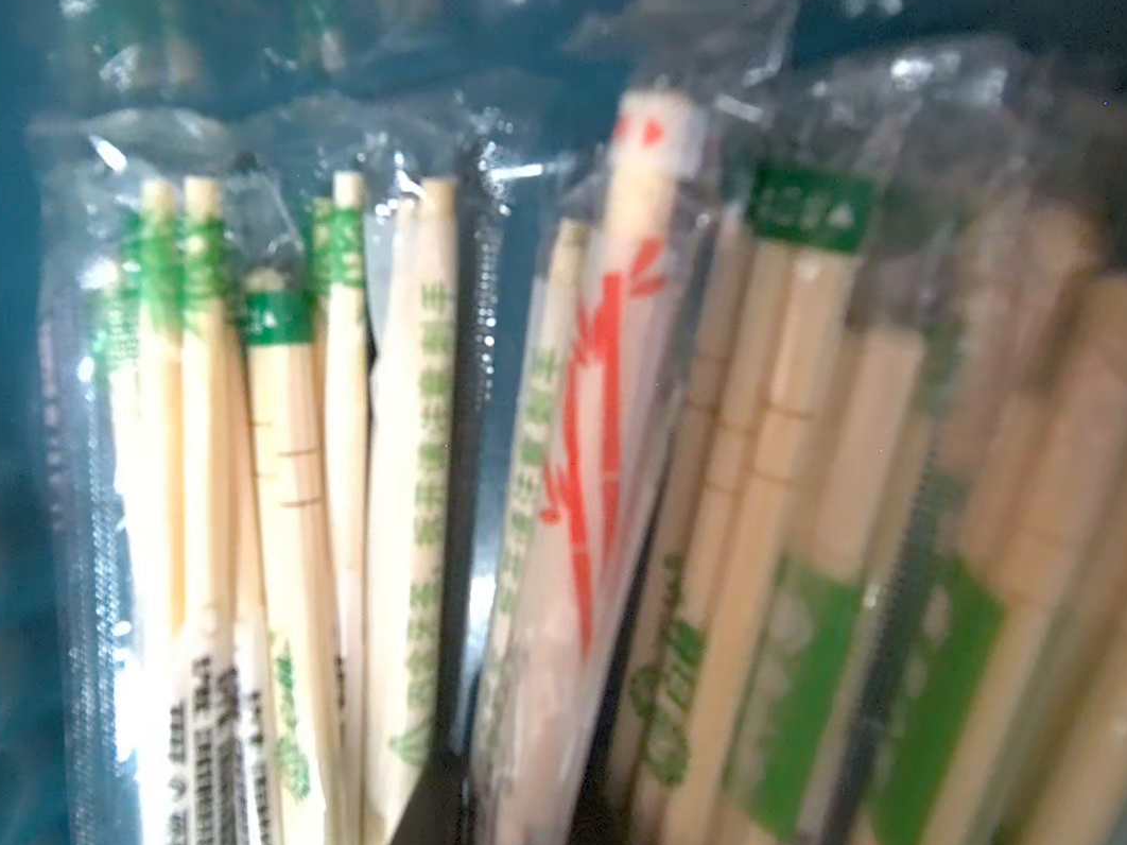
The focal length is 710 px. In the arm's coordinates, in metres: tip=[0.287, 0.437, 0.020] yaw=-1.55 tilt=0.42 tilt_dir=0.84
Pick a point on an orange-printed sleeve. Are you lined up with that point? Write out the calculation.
Orange-printed sleeve: pixel (586, 463)
Spot straight below the gripper: (522, 788)
Gap right in the image ≈ 0.011 m
Gap up in the image ≈ 0.047 m
Image right, in the arm's axes = (cos(yaw), sin(yaw)) = (cos(-1.55), sin(-1.55)) = (0.021, -1.000)
Image up, in the arm's axes = (-sin(yaw), cos(yaw)) = (1.000, 0.021)
Move = gap right × image right + gap up × image up = 0.011 × (0.021, -1.000) + 0.047 × (1.000, 0.021) = (0.047, -0.010) m
Target = tip + move = (0.287, 0.437) + (0.047, -0.010) = (0.334, 0.427) m
Distance to move = √(0.047² + (-0.010)²) = 0.048 m
Lined up (within 0.02 m)? 0.048 ≥ 0.02, so no
